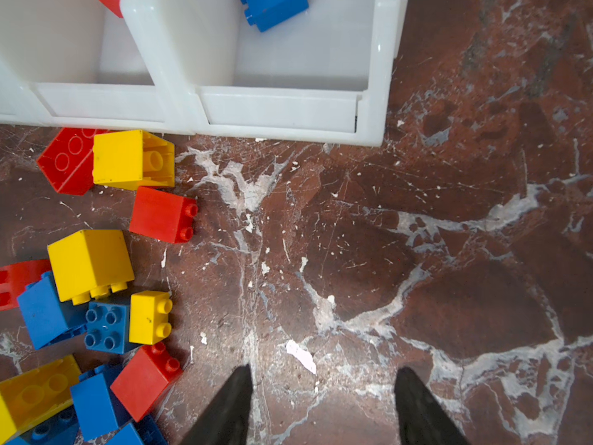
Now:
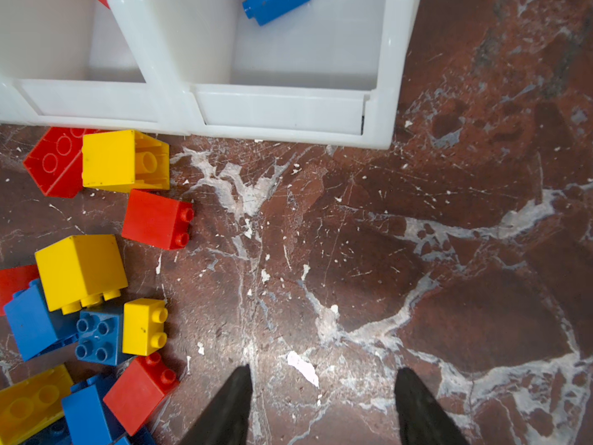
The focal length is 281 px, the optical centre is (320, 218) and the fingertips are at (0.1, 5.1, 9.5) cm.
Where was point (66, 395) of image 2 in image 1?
[75, 383]
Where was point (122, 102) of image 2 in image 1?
[131, 103]
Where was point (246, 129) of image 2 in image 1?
[247, 128]
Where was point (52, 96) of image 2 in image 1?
[65, 99]
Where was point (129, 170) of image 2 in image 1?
[137, 167]
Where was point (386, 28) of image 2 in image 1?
[375, 34]
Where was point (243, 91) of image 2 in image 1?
[245, 92]
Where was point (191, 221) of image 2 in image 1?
[195, 216]
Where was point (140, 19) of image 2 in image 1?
[151, 27]
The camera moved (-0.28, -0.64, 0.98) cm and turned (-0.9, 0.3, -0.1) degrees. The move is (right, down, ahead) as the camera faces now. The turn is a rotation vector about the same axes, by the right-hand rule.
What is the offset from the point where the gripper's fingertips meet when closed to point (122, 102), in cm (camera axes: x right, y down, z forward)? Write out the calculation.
Match in image 1: (131, 103)
Lens distortion: small
Corrected for the turn = (131, 103) rotated by (0.9, -0.3, 0.1) degrees = (128, 97)
Shift in x = 128 - 122 = 6 px, too small to triangulate
Depth by eye ≈ 16.7 cm
Right of the camera ≈ -11.8 cm
Down from the camera ≈ -6.5 cm
Offset = (right, down, depth) - fingertips = (-11.8, -6.5, 16.7) - (0.1, 5.1, 9.5) = (-11.9, -11.6, 7.2) cm
Between the fingers? no
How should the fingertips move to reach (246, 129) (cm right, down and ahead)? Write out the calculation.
Match in image 1: (247, 128)
Lens distortion: small
Corrected for the turn = (247, 128) rotated by (0.9, -0.3, 0.1) degrees = (245, 123)
Shift in y = 123 - 129 = -6 px, too small to triangulate
Depth by eye ≈ 15.9 cm
Right of the camera ≈ -4.2 cm
Down from the camera ≈ -4.7 cm
Offset = (right, down, depth) - fingertips = (-4.2, -4.7, 15.9) - (0.1, 5.1, 9.5) = (-4.3, -9.8, 6.4) cm
Between the fingers? no
